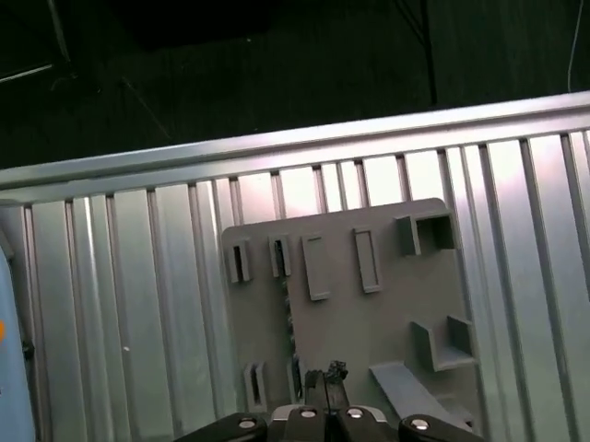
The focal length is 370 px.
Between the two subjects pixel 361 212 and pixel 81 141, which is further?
pixel 81 141

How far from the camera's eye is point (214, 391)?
0.33 metres

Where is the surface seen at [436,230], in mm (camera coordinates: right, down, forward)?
(129, 4, 329)

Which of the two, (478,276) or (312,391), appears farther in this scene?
(478,276)

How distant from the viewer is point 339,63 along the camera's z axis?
46.01 inches

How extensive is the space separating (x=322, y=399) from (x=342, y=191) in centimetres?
22.8

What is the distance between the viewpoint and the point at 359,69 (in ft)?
3.83

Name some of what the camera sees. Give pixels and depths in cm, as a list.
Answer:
- grey fixture plate (369, 323): 33.1 cm

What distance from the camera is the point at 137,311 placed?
337 millimetres

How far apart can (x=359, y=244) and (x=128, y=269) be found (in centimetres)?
21.3

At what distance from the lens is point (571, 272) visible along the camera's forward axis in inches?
13.36

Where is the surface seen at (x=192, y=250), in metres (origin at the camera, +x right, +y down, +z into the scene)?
(-0.094, 0.023, 0.340)

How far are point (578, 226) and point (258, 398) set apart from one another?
13.23 inches

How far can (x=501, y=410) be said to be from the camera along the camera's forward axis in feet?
1.10

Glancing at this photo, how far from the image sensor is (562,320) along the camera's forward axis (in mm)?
335

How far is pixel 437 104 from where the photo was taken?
1.16m

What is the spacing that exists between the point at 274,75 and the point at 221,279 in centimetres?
98.3

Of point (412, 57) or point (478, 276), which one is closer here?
point (478, 276)
